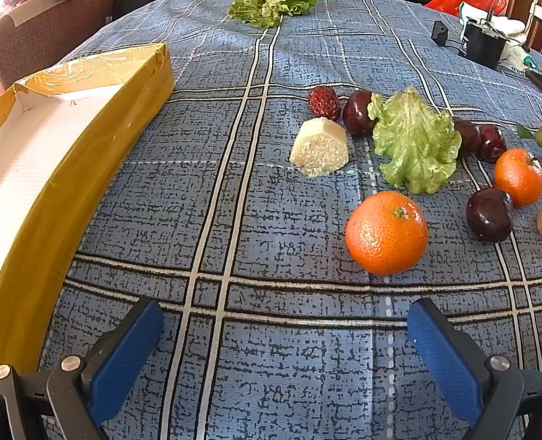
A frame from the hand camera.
Q1. Estimate, in the real 3D scene, the distance from the point at (229, 248) to the shallow yellow-taped cardboard tray near (52, 125). Report lengths in inches. Round it.
A1. 9

Q2. How far is the shallow yellow-taped cardboard tray near (52, 125) from me, looking through this camera? Report lengths in inches. Round it.
A2. 8

Q3. Could you check which is nearer to the camera, the point at (229, 248) or the point at (162, 427)?
A3. point at (162, 427)

Q4. Distance of the point at (95, 79) from the lens? Report lengths in inches. Round it.
A4. 9

Q5. What distance separates the point at (307, 34) from the camera? Report lengths in inches. Round it.
A5. 11

Q6. Who is nearer to the camera, the point at (404, 417) or the point at (73, 234)?
A6. point at (404, 417)

